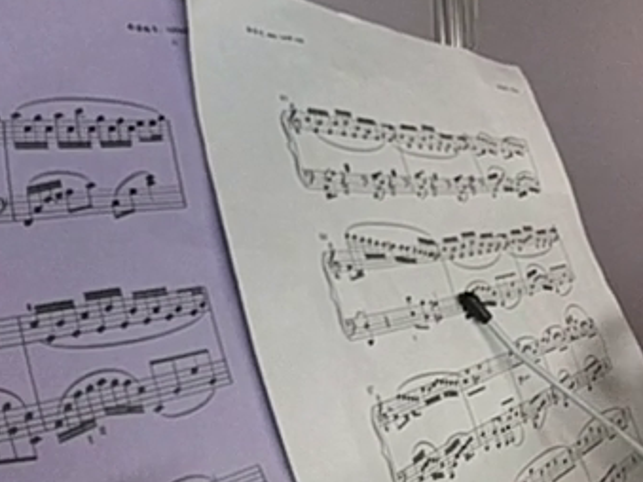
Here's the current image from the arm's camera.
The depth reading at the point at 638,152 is 67.3 centimetres.
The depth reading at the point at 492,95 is 29.2 centimetres.
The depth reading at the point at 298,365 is 17.4 centimetres.
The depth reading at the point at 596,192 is 72.7 centimetres.
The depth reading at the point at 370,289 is 20.1 centimetres.
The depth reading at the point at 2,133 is 14.9 centimetres.
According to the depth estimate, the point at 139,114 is 17.3 centimetres from the camera.
